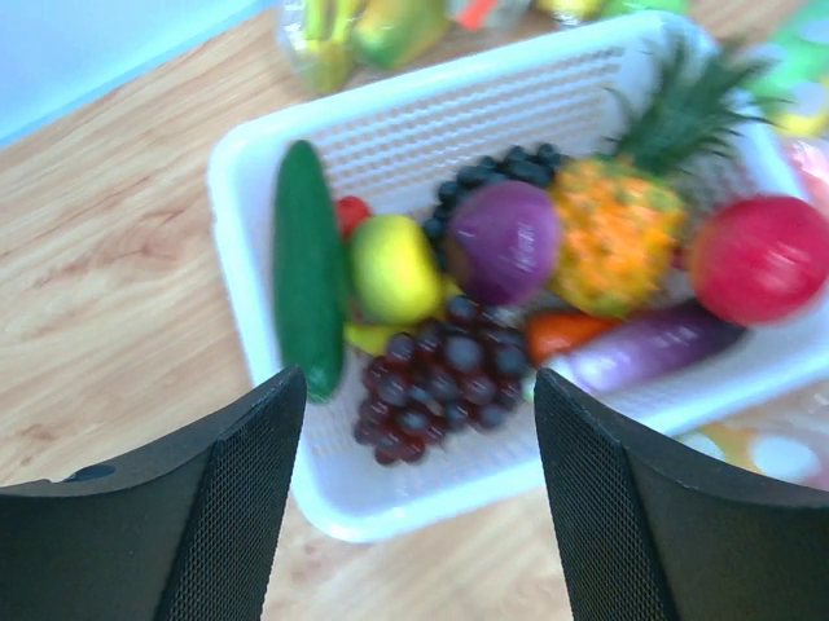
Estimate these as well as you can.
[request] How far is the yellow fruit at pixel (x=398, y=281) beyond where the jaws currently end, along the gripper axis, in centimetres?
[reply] 13.5
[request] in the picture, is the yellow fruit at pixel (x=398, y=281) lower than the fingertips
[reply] no
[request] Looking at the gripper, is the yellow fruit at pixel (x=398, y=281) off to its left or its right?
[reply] left
